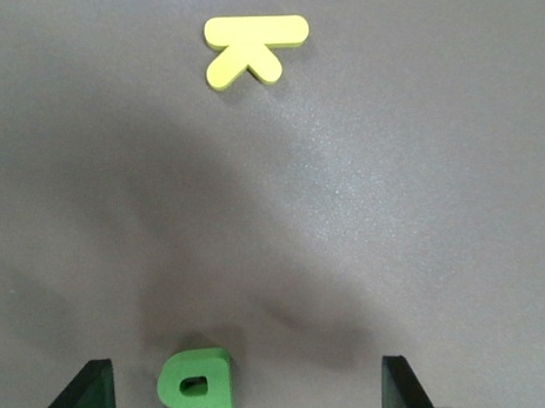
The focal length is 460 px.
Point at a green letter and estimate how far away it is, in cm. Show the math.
Position in the image: (194, 386)
Edges: (160, 399), (231, 394)
Size in pixels = sqrt((231 - 160)**2 + (399 - 394)**2) = 71 px
Physical size ~ 2.4 cm
Distance from the camera = focal length * physical size / size in pixels = 460 * 2.4 / 71 = 15.5 cm
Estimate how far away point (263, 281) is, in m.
0.160
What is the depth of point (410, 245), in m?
0.164
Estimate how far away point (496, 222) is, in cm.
16.6
